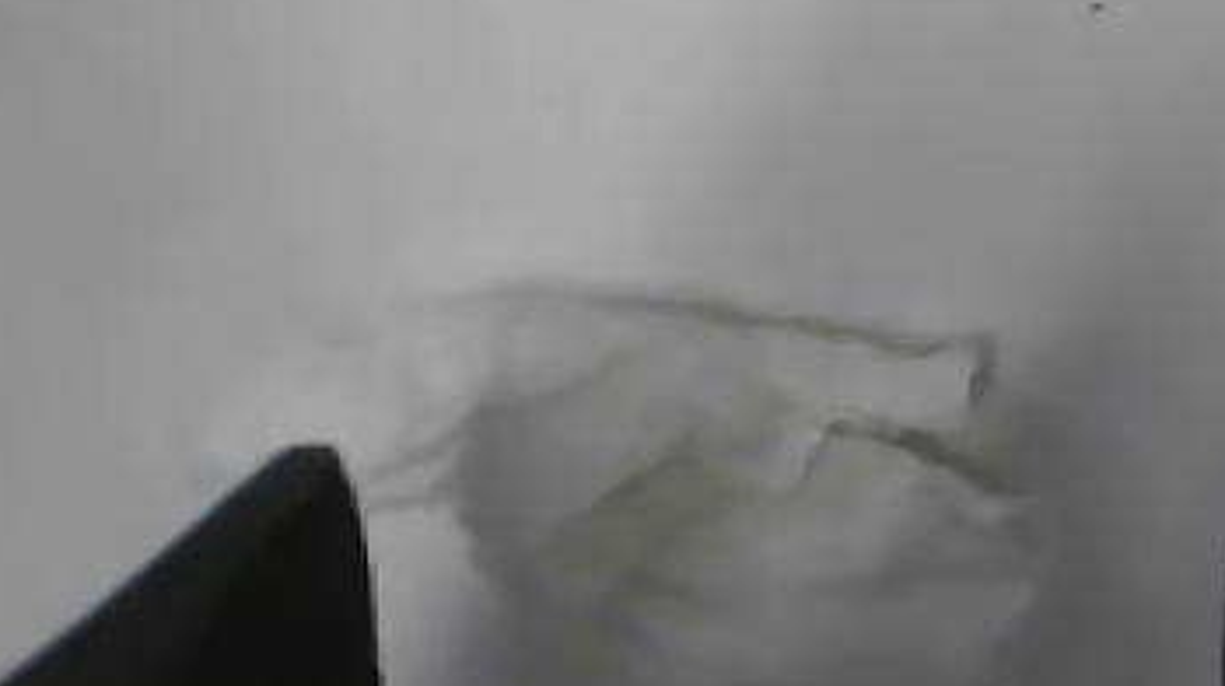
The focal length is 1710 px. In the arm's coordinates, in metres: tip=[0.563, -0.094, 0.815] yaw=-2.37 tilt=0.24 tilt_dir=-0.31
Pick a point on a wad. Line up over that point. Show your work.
Wad: pixel (712, 509)
Spot straight below the gripper: (836, 445)
Gap right in the picture ≈ -0.011 m
Gap up in the picture ≈ -0.007 m
Picture right, in the arm's axes = (cos(yaw), sin(yaw)) = (cos(-2.37), sin(-2.37)) = (-0.717, -0.697)
Picture up, in the arm's axes = (-sin(yaw), cos(yaw)) = (0.697, -0.717)
Move = gap right × picture right + gap up × picture up = -0.011 × (-0.717, -0.697) + (-0.007) × (0.697, -0.717) = (0.003, 0.013) m
Target = tip + move = (0.563, -0.094) + (0.003, 0.013) = (0.566, -0.081) m
Distance to move = √(0.003² + 0.013²) = 0.013 m
Lined up before moving (within 0.02 m)? 0.013 < 0.02, so yes
